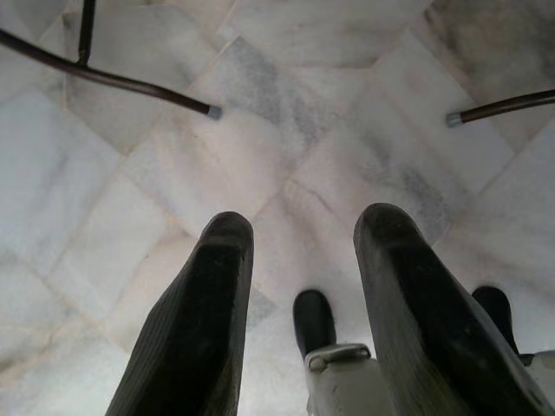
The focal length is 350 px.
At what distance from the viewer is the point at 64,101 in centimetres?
71.9

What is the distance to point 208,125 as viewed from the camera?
2.280ft

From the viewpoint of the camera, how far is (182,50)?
0.717 meters

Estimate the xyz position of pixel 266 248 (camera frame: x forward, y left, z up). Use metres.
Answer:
(0.666, 0.023, -0.075)

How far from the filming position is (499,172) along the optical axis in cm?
65.6

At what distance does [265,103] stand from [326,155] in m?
0.156

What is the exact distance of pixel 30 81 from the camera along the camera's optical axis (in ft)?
2.395

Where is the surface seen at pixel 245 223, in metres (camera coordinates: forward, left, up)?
(0.096, 0.009, -0.004)

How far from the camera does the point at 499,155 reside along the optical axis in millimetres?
659

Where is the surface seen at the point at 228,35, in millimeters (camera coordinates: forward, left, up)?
(715, 101, 345)

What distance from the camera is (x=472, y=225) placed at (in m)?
0.650

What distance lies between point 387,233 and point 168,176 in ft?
2.146

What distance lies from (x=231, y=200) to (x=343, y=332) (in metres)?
0.316

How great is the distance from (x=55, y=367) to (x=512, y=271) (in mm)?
859

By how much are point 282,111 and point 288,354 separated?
45.4cm

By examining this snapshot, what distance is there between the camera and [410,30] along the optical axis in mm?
695

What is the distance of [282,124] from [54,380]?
64.5 cm

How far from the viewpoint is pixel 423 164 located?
0.665 meters
